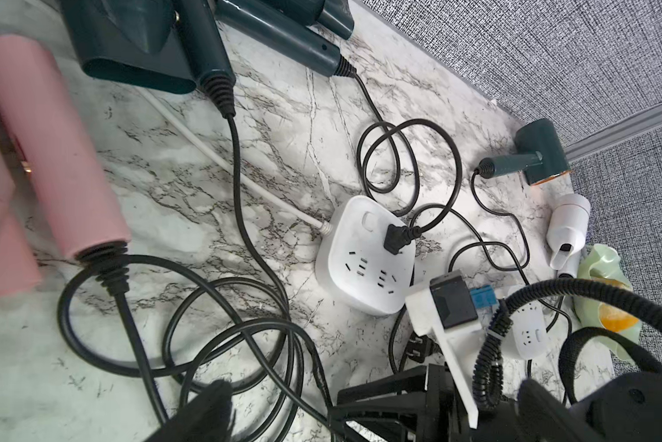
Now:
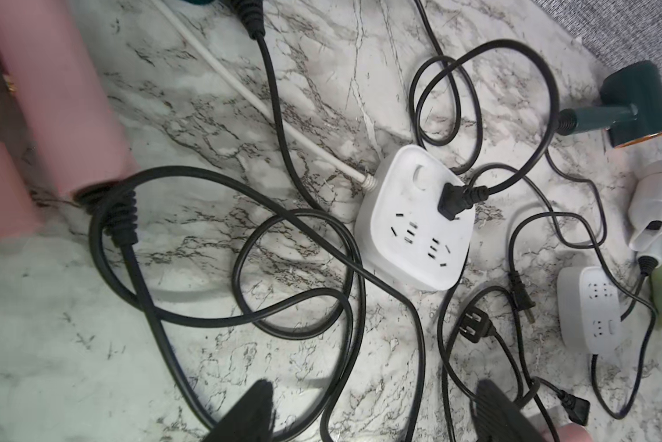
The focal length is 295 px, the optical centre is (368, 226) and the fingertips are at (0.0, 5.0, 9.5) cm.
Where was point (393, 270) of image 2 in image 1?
[349, 300]
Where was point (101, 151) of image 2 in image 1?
[101, 220]
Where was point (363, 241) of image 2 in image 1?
[322, 277]
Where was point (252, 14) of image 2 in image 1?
[225, 100]
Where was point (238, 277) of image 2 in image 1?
[214, 315]
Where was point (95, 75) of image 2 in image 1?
[95, 155]
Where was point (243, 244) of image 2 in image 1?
[218, 287]
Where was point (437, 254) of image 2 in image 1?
[385, 283]
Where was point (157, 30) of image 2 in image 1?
[143, 113]
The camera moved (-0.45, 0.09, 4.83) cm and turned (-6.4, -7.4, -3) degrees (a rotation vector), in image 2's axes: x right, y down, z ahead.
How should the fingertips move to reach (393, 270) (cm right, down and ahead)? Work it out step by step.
Match in image 1: (349, 300)
Lens distortion: small
With the camera's turn undone = (349, 300) rotated by (6.4, 7.4, 3) degrees = (384, 266)
Parallax in x = 384 − 393 = -9 px, too small to triangulate
Depth by eye ≈ 22.3 cm
Right of the camera ≈ 1.9 cm
Down from the camera ≈ 3.1 cm
Offset = (right, down, depth) − fingertips = (1.9, 3.1, 22.3) − (0.0, 5.0, 9.5) = (1.9, -1.9, 12.8) cm
Between the fingers? no
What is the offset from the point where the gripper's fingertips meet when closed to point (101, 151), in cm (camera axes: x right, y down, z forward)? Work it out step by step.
Match in image 1: (101, 220)
Lens distortion: small
With the camera's turn undone = (101, 220) rotated by (6.4, 7.4, 3) degrees = (162, 177)
Parallax in x = 162 − 101 = 61 px
Pixels from centre = 162 − 368 = -206 px
Depth = (focal length × move right − pixels from centre × move ahead) ÷ parallax = (295 × (-0.45) − (-206) × 4.83) ÷ 61 = (-132.75 − (-994.98)) ÷ 61 = 862.23 ÷ 61 = 14.1 cm
Right of the camera ≈ -12.8 cm
Down from the camera ≈ -3.4 cm
Offset = (right, down, depth) − fingertips = (-12.8, -3.4, 14.1) − (0.0, 5.0, 9.5) = (-12.8, -8.4, 4.6) cm
Between the fingers? no
